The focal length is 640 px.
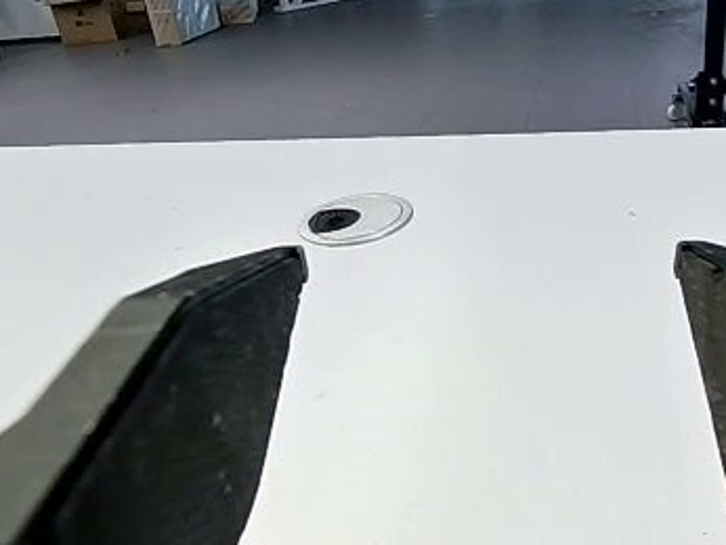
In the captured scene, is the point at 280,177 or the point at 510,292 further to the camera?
the point at 280,177

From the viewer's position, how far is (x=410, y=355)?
9.24 inches

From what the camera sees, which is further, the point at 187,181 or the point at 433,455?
the point at 187,181

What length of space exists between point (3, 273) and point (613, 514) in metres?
0.317

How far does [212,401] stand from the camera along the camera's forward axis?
0.076 m

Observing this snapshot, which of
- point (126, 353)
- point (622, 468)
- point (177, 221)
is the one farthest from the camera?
point (177, 221)

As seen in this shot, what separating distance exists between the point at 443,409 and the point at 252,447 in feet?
0.422

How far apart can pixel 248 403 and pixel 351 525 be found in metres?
0.108

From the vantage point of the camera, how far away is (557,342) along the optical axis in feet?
0.737

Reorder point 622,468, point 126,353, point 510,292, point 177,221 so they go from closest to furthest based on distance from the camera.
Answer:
1. point 126,353
2. point 622,468
3. point 510,292
4. point 177,221

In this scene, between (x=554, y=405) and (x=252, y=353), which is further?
(x=554, y=405)

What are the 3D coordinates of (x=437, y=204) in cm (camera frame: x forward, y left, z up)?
(34.2, -4.1, 3.7)

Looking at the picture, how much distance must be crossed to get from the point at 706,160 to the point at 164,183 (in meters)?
0.334

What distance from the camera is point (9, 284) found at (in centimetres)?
34.6

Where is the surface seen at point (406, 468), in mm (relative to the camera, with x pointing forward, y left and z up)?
(192, -13, -58)

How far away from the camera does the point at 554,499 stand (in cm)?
17.1

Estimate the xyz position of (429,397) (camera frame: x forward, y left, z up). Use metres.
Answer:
(0.215, -0.022, -0.042)

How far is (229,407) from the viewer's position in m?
0.080

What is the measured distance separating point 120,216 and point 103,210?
21 mm

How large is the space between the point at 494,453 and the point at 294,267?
114 mm

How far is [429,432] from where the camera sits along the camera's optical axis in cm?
20.2

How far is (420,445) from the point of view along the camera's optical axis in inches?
7.78

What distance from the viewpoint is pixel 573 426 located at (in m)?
0.190
